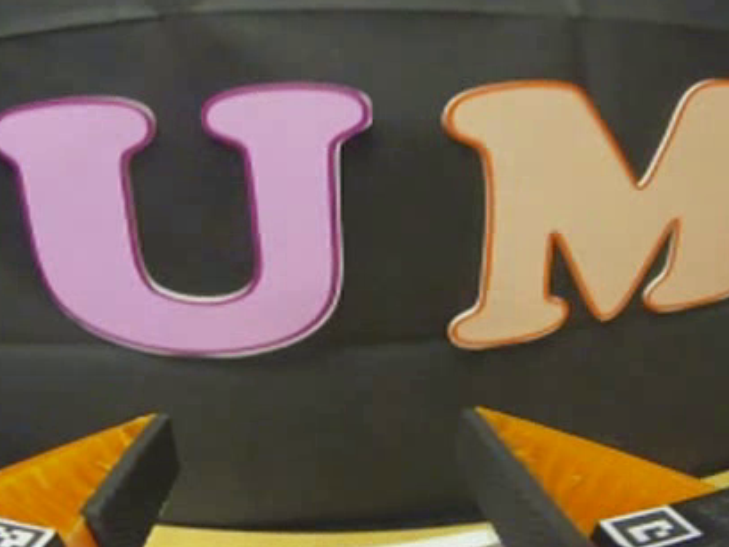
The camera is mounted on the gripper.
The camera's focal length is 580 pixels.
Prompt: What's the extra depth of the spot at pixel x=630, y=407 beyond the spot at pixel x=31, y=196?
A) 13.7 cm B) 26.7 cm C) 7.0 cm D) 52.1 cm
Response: A) 13.7 cm

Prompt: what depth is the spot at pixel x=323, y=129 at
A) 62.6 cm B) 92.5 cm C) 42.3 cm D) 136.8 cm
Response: C) 42.3 cm

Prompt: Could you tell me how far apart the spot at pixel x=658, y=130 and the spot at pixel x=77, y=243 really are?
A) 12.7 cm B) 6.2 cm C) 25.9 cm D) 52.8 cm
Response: D) 52.8 cm

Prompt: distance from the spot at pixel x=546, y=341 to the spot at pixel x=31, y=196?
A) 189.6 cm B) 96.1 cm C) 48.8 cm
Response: C) 48.8 cm

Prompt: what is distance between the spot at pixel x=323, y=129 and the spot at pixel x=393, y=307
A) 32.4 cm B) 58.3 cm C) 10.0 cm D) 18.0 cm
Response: D) 18.0 cm

